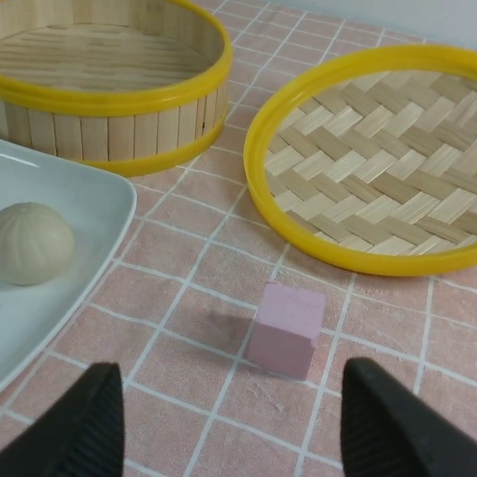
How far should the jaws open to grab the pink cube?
Approximately 3.3 cm
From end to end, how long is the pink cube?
Approximately 4.8 cm
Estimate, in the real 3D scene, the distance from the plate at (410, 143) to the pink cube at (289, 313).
Approximately 22.2 cm
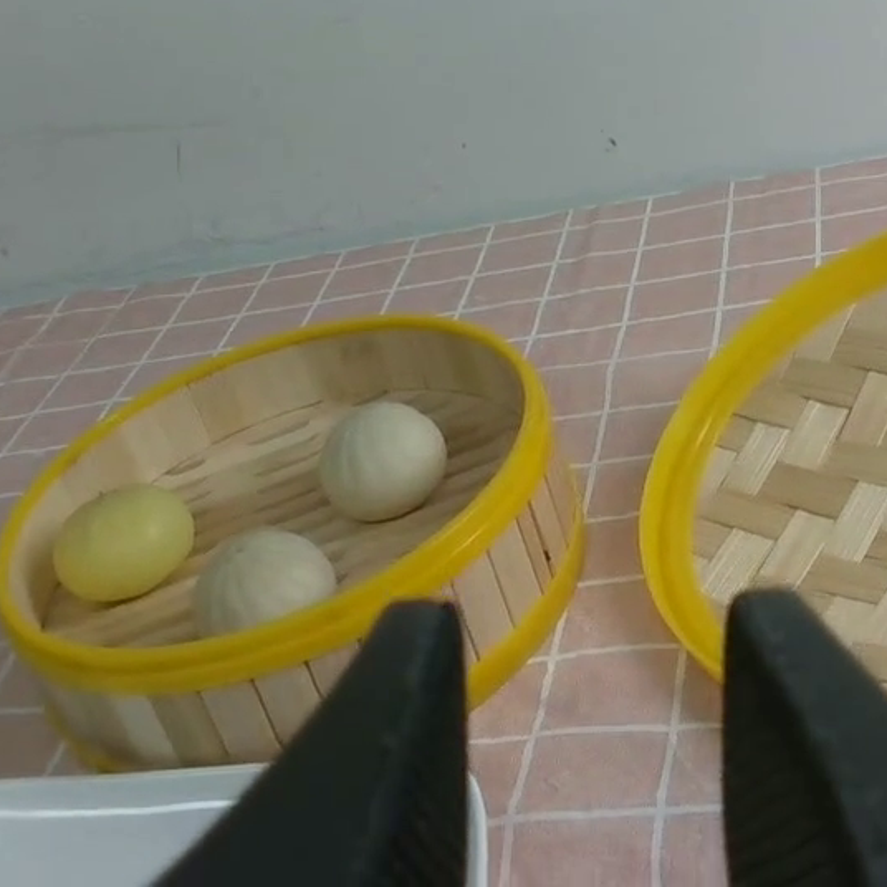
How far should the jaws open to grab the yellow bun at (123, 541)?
Approximately 5.5 cm
